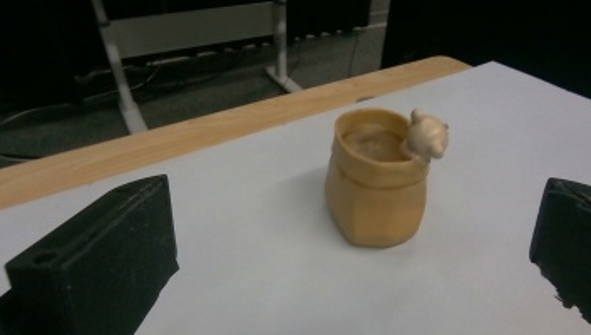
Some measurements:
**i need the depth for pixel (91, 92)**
roughly 184.3 centimeters

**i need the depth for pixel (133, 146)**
roughly 41.5 centimeters

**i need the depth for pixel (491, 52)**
roughly 101.4 centimeters

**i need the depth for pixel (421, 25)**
roughly 129.1 centimeters

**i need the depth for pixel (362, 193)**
roughly 24.8 centimeters

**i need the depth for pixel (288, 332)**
roughly 22.4 centimeters

